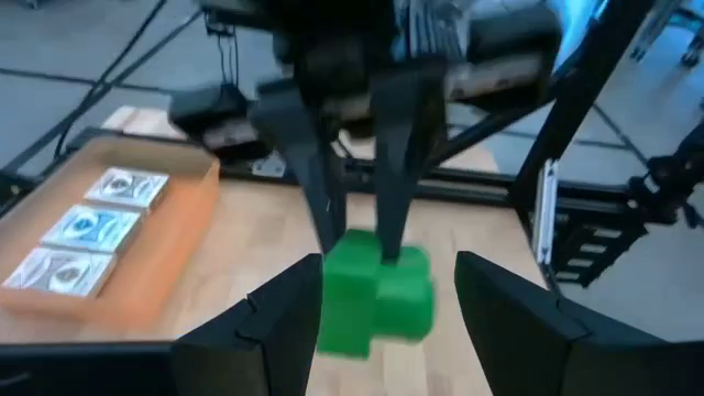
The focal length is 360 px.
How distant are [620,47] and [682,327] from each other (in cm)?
164.2

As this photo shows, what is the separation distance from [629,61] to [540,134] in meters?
4.58

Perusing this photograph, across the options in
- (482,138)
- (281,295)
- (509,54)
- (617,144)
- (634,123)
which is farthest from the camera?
(634,123)

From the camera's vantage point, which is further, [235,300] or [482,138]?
[482,138]

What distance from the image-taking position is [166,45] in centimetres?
292.3

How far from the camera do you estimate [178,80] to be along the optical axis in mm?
2529

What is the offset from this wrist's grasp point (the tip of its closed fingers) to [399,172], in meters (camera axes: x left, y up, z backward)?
(-0.009, 0.031, -0.040)

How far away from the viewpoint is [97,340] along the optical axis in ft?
1.22

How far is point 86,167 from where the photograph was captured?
0.51 m

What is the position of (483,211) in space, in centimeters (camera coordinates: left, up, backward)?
(-21.3, -1.7, -59.0)

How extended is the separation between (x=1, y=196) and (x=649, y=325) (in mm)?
2031

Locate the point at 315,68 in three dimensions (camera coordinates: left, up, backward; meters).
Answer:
(0.019, 0.063, -0.167)

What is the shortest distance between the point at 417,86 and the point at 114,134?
0.62 m

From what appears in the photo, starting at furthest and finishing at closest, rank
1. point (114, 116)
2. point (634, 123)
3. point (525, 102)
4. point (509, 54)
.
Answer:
point (634, 123)
point (114, 116)
point (525, 102)
point (509, 54)

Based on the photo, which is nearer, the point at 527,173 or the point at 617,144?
the point at 527,173

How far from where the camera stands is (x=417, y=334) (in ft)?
0.41

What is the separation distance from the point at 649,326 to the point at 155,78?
124.51 inches

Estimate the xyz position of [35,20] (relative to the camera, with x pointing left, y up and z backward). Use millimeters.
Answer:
(2690, 1529, -2979)

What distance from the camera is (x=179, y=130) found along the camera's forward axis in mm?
182

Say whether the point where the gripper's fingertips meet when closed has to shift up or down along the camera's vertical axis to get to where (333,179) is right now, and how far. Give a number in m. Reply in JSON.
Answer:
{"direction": "up", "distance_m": 0.029}

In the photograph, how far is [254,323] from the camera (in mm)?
64

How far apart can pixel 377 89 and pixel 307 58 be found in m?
0.04

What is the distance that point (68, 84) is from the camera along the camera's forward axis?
91.79 inches

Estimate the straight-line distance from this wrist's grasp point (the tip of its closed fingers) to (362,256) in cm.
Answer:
2.4

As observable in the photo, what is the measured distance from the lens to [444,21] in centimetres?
16.0

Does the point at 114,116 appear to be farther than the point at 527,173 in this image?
Yes

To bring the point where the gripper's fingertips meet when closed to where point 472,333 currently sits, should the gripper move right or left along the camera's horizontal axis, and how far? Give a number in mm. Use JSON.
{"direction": "right", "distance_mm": 21}
